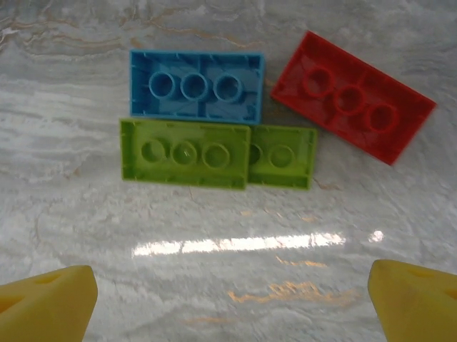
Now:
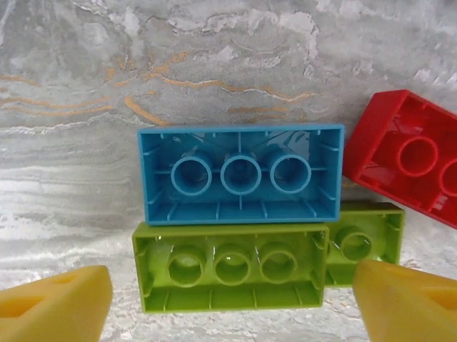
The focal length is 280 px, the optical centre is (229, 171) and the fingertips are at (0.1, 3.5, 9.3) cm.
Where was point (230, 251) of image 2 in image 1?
[182, 140]
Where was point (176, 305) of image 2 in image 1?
[144, 177]
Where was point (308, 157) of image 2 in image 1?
[243, 79]
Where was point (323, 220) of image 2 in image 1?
[246, 122]
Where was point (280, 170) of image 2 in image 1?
[227, 90]
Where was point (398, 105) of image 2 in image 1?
[302, 41]
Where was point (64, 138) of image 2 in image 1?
[89, 65]
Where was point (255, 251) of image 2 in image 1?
[201, 144]
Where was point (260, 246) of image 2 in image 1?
[205, 141]
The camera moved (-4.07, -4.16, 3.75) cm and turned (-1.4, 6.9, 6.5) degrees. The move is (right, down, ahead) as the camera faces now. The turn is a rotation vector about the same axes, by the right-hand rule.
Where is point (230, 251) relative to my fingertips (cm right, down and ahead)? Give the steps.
In image 1: (182, 140)
Lens distortion: small
With the camera's turn undone = (182, 140) rotated by (1.4, -6.9, -6.5) degrees = (143, 140)
Parallax in y = 140 - 251 = -111 px
Pixels from centre = 140 - 171 = -31 px
Depth = (focal length × move down - pixels from centre × move ahead) / parallax = (280 × (-4.16) - (-31) × 3.75) / (-111) = (-1164.8 - (-116.25)) / (-111) = -1048.55 / (-111) = 9.4 cm
Right of the camera = (x - centre x) × depth / focal length = (230 - 229) × 9.4 / 280 = 0.0 cm
Down from the camera = (y - centre y) × depth / focal length = (251 - 171) × 9.4 / 280 = 2.7 cm
Offset = (right, down, depth) - fingertips = (0.0, 2.7, 9.4) - (0.1, 3.5, 9.3) = (-0.1, -0.8, 0.1) cm
Between the fingers? yes
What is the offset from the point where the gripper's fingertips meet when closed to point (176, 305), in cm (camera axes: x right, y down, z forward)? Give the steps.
In image 1: (144, 177)
Lens distortion: small
With the camera's turn undone = (144, 177) rotated by (1.4, -6.9, -6.5) degrees = (107, 182)
Parallax in y = 182 - 305 = -123 px
Pixels from centre = 182 - 171 = 11 px
Depth = (focal length × move down - pixels from centre × move ahead) / parallax = (280 × (-4.16) - 11 × 3.75) / (-123) = (-1164.8 - 41.25) / (-123) = -1206.05 / (-123) = 9.8 cm
Right of the camera = (x - centre x) × depth / focal length = (176 - 229) × 9.8 / 280 = -1.9 cm
Down from the camera = (y - centre y) × depth / focal length = (305 - 171) × 9.8 / 280 = 4.7 cm
Offset = (right, down, depth) - fingertips = (-1.9, 4.7, 9.8) - (0.1, 3.5, 9.3) = (-2.0, 1.2, 0.5) cm
Between the fingers? maybe
